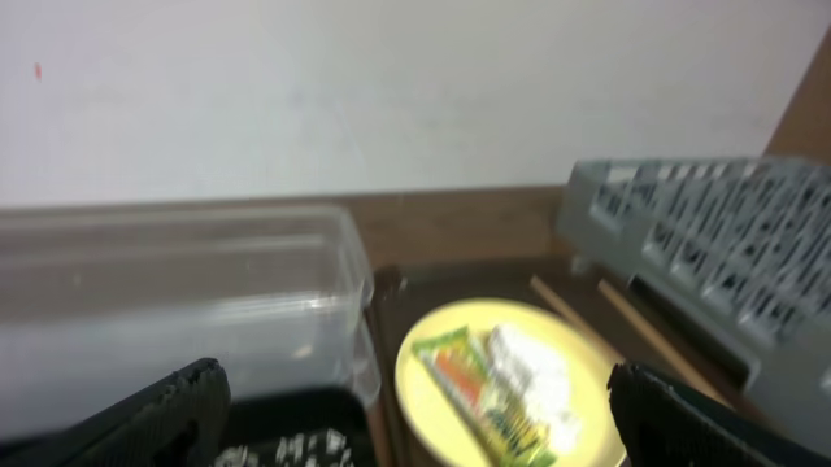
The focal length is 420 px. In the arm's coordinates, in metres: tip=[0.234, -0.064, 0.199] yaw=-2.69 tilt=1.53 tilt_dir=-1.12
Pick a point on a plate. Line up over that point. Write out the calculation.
Plate: at (446, 436)
Where the gripper would land: below the picture
Error right in the picture ≈ 0.042 m
Error up in the picture ≈ 0.128 m
Picture right, in the arm's axes = (cos(yaw), sin(yaw)) = (cos(-2.69), sin(-2.69)) = (-0.900, -0.436)
Picture up, in the arm's axes = (-sin(yaw), cos(yaw)) = (0.436, -0.900)
Move = error right × picture right + error up × picture up = 0.042 × (-0.900, -0.436) + 0.128 × (0.436, -0.900) = (0.018, -0.134) m
Target = tip + move = (0.234, -0.064) + (0.018, -0.134) = (0.252, -0.198) m
Distance to move = √(0.018² + (-0.134)²) = 0.135 m
Already lined up (within 0.02 m)? 0.135 ≥ 0.02, so no
